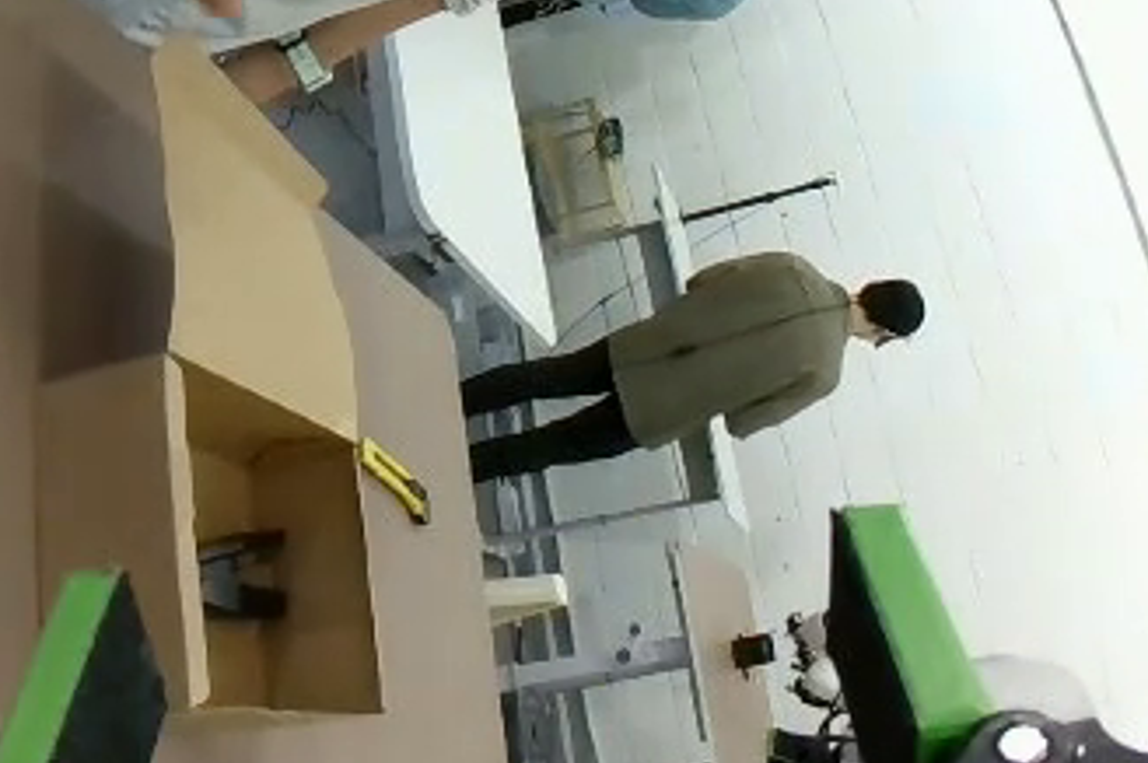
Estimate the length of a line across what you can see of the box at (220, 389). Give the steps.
Real size ≈ 39.7 cm
Edges: (220, 75), (220, 712)
Size in the image = 712 - 75 = 637 px
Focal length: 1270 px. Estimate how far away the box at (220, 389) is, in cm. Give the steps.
Distance from the camera = focal length · real size / size in the image = 1270 · 39.7 / 637 = 79.2 cm
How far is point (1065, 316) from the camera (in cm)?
408.2
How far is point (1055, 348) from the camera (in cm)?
406.4
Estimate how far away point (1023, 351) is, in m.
4.100
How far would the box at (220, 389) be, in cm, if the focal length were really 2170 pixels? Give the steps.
Distance from the camera = focal length · real size / size in the image = 2170 · 39.7 / 637 = 135.2 cm
